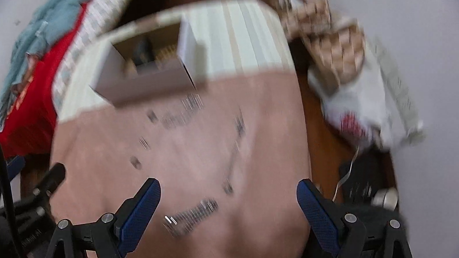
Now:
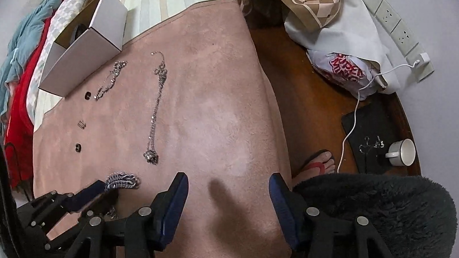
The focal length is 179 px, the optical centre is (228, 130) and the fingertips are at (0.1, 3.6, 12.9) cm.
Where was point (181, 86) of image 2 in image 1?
[256, 140]
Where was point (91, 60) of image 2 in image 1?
[163, 85]
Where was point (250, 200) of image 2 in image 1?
[300, 225]
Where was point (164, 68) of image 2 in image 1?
[242, 121]
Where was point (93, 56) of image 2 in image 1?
[168, 83]
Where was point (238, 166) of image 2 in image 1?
[295, 205]
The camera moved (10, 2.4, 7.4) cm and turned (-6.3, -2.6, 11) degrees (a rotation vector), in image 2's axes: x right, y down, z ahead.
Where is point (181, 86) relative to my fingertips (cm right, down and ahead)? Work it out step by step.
Same point in image 1: (256, 140)
Lens distortion: small
With the camera's turn undone = (256, 140) rotated by (6.3, 2.6, -11) degrees = (264, 114)
Shift in x = 264 - 181 = 83 px
Pixels from centre = 264 - 228 = 36 px
Depth = (focal length * move right - pixels from centre * move ahead) / shift = (179 * 10 - 36 * 7.4) / 83 = (1790 - 266.4) / 83 = 1523.6 / 83 = 18.4 cm
Right of the camera ~ -5.0 cm
Down from the camera ~ -4.8 cm
From the fingertips = (right, down, depth) - fingertips = (-5.0, -4.8, 18.4) - (0.1, 3.6, 12.9) = (-5.1, -8.4, 5.5) cm
Is that point where the fingertips would close? no
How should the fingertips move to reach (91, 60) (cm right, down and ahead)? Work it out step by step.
Same point in image 1: (163, 85)
Lens distortion: too large to triangulate
Estimated depth ~ 19.9 cm
Right of the camera ~ -21.1 cm
Down from the camera ~ -10.9 cm
From the fingertips = (right, down, depth) - fingertips = (-21.1, -10.9, 19.9) - (0.1, 3.6, 12.9) = (-21.2, -14.5, 7.0) cm
Is that point where the fingertips would close? no
